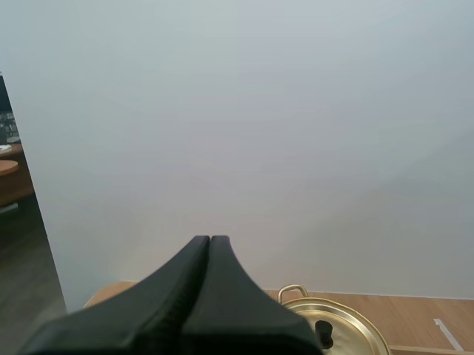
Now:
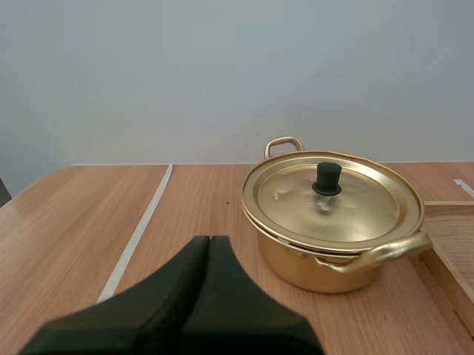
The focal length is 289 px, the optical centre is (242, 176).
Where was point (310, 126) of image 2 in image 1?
[314, 264]
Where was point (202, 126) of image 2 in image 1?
hidden
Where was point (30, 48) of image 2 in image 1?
[110, 200]
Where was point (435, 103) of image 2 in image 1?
[412, 253]
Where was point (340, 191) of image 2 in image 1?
[332, 345]
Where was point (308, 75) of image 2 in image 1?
[312, 228]
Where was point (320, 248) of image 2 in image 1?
out of view
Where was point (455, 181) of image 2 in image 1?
[435, 320]
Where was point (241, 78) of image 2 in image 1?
[261, 228]
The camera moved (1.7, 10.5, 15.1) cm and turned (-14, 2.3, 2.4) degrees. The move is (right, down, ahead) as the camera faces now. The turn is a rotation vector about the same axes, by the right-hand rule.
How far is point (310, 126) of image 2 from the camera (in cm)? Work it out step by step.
Match in image 1: (314, 264)
Lens distortion: small
With the camera's turn undone = (314, 264) rotated by (14, -2.3, -2.4) degrees = (301, 188)
Parallax in y = 188 − 126 = 62 px
Pixels from centre = 188 − 176 = 12 px
Depth = (focal length × move down − pixels from centre × move ahead) / parallax = (289 × 10.5 − 12 × 15.1) / 62 = (3034.5 − 181.2) / 62 = 2853.3 / 62 = 46.0 cm
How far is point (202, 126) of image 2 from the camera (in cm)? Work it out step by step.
Match in image 1: hidden, so can't triangulate
Depth ≈ 46.6 cm
